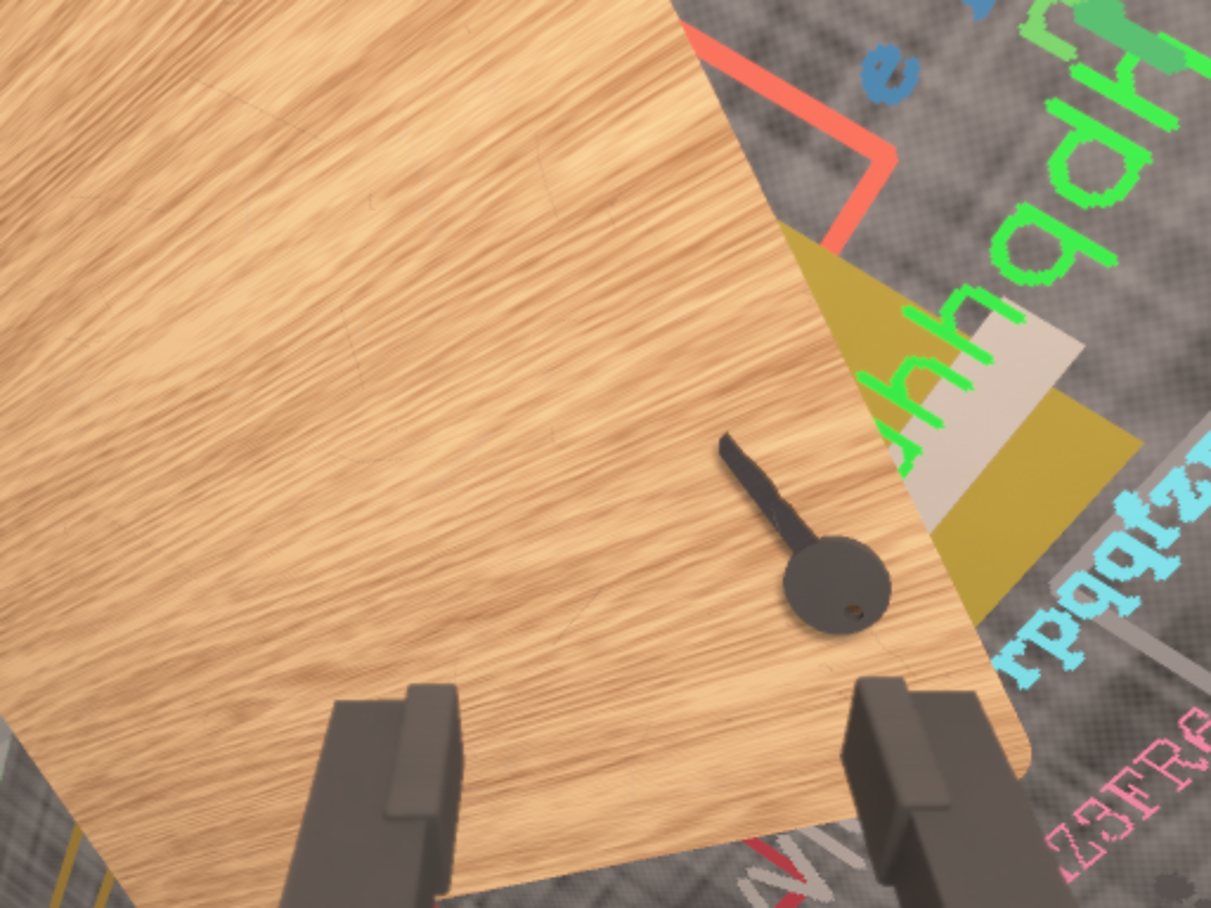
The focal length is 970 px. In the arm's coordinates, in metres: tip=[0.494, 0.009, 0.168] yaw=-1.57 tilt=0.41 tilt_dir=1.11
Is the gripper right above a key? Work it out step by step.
Key: at (814, 559)
Where the gripper would land: (781, 460)
Error right in the picture ≈ 0.009 m
Error up in the picture ≈ -0.020 m
Picture right, in the arm's axes = (cos(yaw), sin(yaw)) = (cos(-1.57), sin(-1.57)) = (0.001, -1.000)
Picture up, in the arm's axes = (-sin(yaw), cos(yaw)) = (1.000, 0.001)
Move = error right × picture right + error up × picture up = 0.009 × (0.001, -1.000) + (-0.020) × (1.000, 0.001) = (-0.020, -0.009) m
New position = tip + move = (0.494, 0.009) + (-0.020, -0.009) = (0.474, 0.000) m
Distance to move = √((-0.020)² + (-0.009)²) = 0.022 m
Lined up (within 0.02 m)? 0.022 ≥ 0.02, so no
